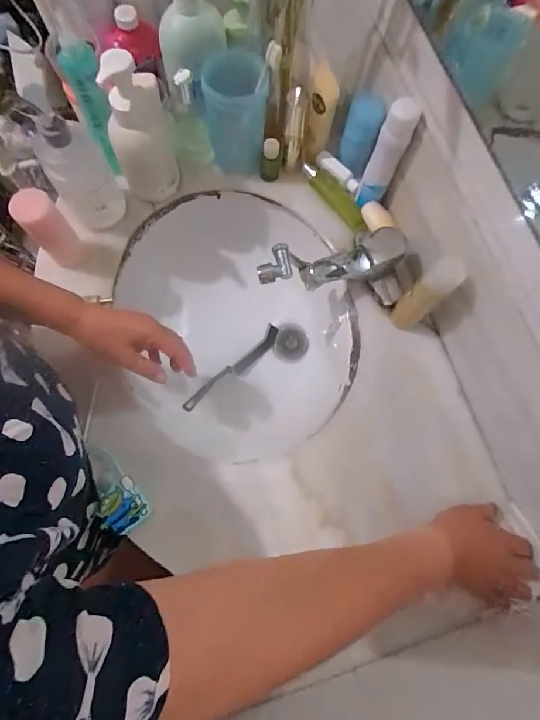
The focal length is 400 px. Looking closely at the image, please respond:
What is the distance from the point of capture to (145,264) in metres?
0.668

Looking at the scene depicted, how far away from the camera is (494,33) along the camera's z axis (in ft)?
1.860

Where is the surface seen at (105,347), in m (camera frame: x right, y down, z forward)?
(-0.187, -0.014, 0.452)

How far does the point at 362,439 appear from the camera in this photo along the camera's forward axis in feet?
1.790

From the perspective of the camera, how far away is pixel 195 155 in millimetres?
600

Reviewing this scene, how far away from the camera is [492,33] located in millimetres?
566

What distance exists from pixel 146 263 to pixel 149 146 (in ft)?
0.669

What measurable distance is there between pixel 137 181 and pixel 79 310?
230 mm

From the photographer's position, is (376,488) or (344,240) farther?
(344,240)

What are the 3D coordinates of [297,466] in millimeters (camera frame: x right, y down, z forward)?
(36, 140, 530)

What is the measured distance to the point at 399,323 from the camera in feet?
1.827

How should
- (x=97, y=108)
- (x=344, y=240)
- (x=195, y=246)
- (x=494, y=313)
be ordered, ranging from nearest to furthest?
(x=494, y=313) < (x=97, y=108) < (x=344, y=240) < (x=195, y=246)

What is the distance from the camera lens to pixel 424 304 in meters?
0.530

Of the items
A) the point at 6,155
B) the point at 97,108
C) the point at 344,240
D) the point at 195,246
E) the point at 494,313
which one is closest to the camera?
the point at 494,313

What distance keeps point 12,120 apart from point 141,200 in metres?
0.739

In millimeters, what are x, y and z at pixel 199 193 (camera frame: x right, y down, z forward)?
(-114, -269, 636)

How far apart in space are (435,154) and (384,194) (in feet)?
0.322

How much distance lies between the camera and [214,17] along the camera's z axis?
489 millimetres

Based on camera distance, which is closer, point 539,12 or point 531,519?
point 531,519

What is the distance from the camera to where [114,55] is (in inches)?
17.00

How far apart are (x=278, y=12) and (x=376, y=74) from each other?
14.5cm

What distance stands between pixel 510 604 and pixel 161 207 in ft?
2.290

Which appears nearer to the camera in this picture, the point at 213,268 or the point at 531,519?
the point at 531,519
